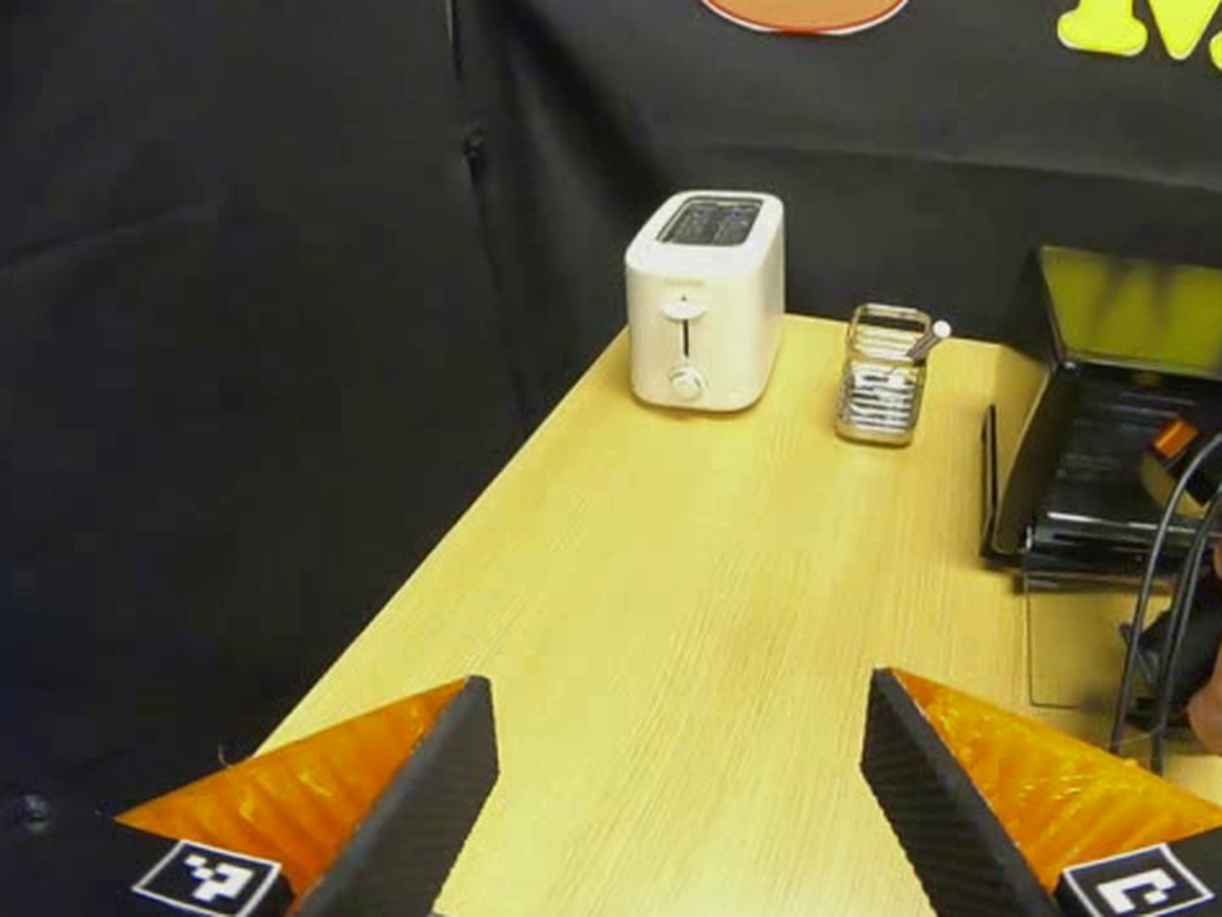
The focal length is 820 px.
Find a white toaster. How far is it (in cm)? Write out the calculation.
Location: (704, 245)
Endpoints: (627, 300), (781, 300)
Size in the image = 781 - 627 = 154 px
True size ≈ 13.0 cm
Distance from the camera = focal length × true size / size in the image = 820 × 13.0 / 154 = 69.2 cm
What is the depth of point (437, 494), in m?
1.03
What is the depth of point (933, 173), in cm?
90.5
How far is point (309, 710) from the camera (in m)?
0.40
